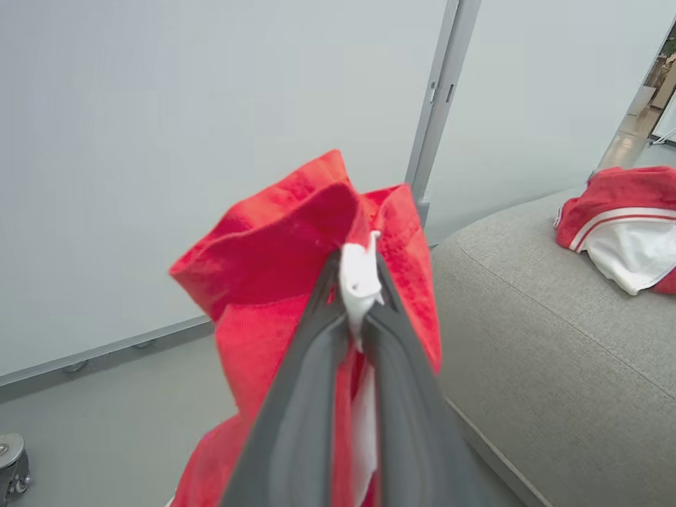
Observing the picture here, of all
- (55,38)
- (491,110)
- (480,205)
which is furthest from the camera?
(480,205)

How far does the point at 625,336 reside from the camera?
1.188 feet

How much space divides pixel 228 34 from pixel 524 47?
2.096ft

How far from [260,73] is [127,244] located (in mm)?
307

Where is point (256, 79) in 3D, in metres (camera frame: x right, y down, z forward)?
(-0.111, -0.240, 0.465)

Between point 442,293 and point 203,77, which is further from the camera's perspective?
point 442,293

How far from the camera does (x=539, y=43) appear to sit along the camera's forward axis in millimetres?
722

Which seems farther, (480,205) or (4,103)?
(480,205)

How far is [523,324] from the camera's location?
413mm

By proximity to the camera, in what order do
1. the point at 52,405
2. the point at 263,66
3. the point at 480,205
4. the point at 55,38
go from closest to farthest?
the point at 55,38 < the point at 263,66 < the point at 52,405 < the point at 480,205

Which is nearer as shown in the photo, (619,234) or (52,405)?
(619,234)

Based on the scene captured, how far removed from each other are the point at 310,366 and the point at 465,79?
0.758 meters

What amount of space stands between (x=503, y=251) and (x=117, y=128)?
1.713ft

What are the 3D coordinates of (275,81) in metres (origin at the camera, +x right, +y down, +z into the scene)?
(-0.088, -0.245, 0.481)

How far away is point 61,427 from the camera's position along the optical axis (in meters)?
0.528

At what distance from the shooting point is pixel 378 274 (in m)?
0.094

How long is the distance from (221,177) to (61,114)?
0.201 m

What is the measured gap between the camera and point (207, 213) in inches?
21.16

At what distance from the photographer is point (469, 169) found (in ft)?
2.781

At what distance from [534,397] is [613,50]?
1.038 m

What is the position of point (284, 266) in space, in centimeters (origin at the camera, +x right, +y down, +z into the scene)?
(-1.6, 0.4, 10.7)

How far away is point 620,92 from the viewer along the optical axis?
1057 millimetres

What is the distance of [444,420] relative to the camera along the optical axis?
0.061m
